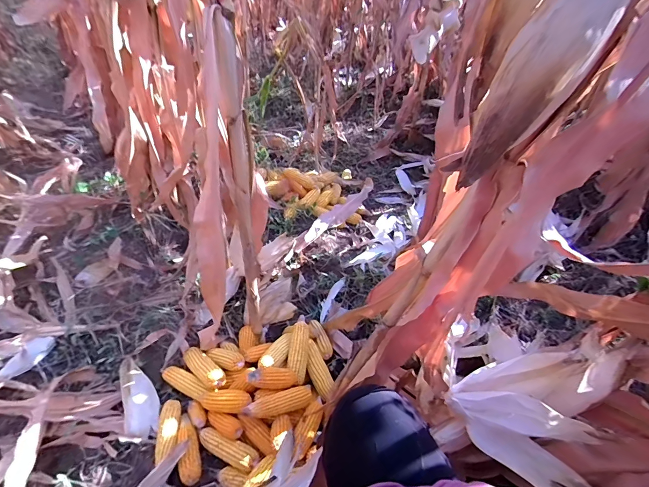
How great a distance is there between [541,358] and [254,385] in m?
0.623

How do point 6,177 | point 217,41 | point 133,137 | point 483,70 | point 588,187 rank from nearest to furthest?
point 483,70
point 217,41
point 133,137
point 6,177
point 588,187

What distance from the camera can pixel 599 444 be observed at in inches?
20.63

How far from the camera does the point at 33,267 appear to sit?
1360 mm

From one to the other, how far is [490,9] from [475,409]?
1.975 ft

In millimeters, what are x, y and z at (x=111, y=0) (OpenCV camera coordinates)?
(-533, -609, 867)

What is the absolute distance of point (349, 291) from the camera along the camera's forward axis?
46.90 inches

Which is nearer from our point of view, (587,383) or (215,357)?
(587,383)

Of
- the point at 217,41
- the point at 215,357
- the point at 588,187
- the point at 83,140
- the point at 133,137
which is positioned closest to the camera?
the point at 217,41

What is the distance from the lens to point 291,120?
2448 millimetres

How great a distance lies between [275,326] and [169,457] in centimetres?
46.0

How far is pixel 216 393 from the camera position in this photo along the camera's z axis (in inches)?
34.77

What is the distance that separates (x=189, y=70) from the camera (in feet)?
1.832

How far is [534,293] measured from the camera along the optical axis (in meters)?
1.031

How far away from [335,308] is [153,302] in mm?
616

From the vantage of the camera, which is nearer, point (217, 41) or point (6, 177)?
point (217, 41)

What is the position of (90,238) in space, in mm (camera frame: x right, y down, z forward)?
(-953, -21, 1410)

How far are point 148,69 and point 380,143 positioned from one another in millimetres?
1349

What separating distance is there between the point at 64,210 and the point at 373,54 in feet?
7.356

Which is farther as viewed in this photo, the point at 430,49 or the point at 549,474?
the point at 430,49

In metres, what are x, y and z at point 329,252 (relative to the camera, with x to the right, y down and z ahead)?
(0.018, 0.034, 1.345)

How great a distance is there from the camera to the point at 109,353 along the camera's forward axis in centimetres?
108.6

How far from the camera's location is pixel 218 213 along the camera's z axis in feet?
2.131
